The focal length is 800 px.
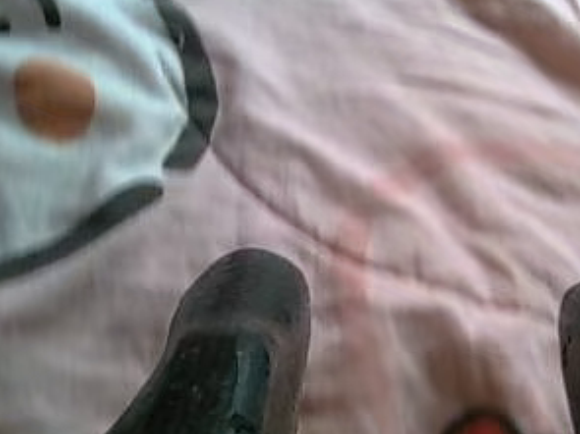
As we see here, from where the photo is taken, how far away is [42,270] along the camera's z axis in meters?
0.229

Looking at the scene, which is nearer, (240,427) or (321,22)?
(240,427)

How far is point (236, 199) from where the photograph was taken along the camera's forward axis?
0.807 ft

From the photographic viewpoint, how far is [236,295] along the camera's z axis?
8.9cm

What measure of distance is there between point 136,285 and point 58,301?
2.1 cm

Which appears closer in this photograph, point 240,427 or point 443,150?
point 240,427

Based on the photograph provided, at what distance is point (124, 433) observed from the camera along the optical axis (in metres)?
0.065

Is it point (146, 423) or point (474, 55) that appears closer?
point (146, 423)

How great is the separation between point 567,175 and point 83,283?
0.521 ft

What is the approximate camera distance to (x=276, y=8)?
30.0 cm

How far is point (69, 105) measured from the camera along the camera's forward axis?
0.260 metres

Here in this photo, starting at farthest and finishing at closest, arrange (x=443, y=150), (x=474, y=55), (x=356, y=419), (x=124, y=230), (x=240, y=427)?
(x=474, y=55)
(x=443, y=150)
(x=124, y=230)
(x=356, y=419)
(x=240, y=427)

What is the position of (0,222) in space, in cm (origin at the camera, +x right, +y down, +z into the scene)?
(-8.2, 0.2, 23.5)

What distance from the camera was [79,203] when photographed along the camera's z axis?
241mm

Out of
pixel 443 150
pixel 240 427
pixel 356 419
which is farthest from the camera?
pixel 443 150

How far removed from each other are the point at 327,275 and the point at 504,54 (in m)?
0.124

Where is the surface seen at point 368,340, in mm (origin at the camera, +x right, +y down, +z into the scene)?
(22, 35, 220)

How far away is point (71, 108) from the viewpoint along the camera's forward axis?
0.259m

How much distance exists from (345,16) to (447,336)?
139 millimetres

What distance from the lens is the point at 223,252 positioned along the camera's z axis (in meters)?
0.235

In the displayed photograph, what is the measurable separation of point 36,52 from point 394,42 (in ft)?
0.406

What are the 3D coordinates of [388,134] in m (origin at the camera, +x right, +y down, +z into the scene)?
(0.033, -0.028, 0.267)

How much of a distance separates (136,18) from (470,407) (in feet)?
0.576
